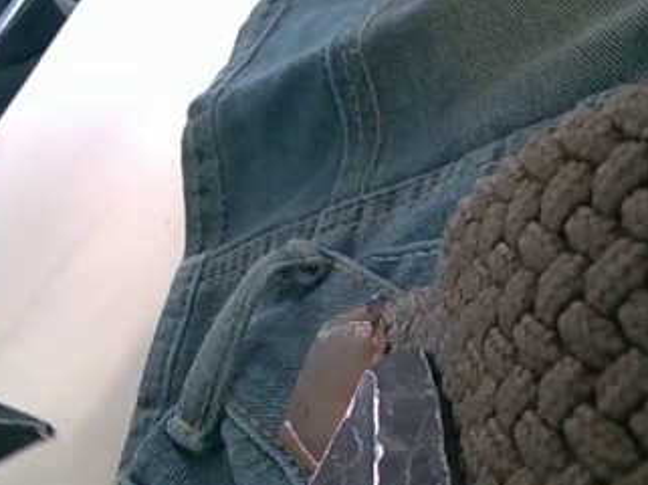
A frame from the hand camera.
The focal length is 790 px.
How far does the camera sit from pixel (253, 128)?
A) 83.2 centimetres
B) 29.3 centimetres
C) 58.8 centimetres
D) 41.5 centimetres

B)

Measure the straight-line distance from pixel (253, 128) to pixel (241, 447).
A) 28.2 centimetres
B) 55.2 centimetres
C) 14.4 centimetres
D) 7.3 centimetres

C)

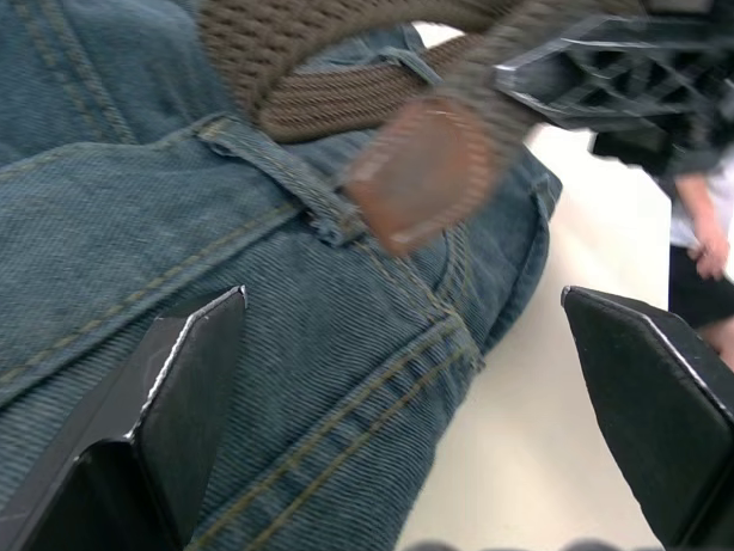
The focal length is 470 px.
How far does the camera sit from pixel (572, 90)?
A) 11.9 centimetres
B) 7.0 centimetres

A)

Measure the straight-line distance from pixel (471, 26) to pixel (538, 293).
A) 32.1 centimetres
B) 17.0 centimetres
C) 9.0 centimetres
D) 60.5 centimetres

B)

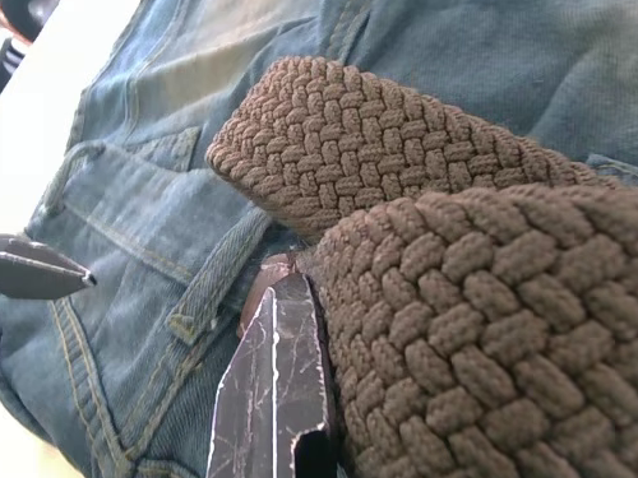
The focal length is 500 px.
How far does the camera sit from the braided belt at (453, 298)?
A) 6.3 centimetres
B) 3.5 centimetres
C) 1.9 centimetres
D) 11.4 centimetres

A)

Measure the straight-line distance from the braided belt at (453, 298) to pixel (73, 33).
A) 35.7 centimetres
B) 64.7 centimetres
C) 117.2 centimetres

B)

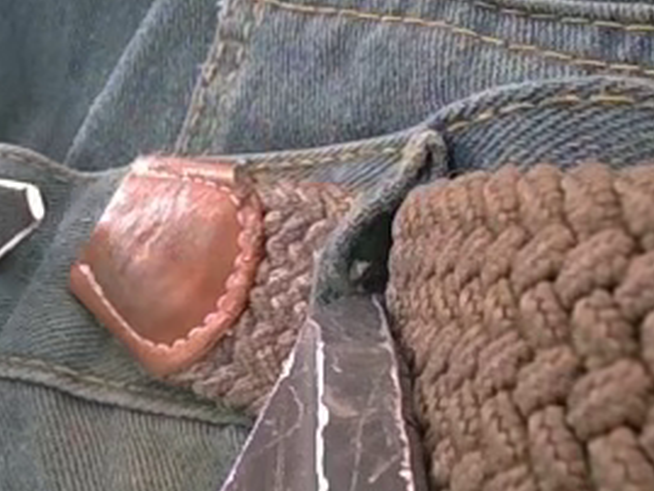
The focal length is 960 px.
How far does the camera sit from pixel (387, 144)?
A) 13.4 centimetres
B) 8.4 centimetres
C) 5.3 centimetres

A)

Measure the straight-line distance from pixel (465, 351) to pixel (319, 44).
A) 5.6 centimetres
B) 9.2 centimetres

B)

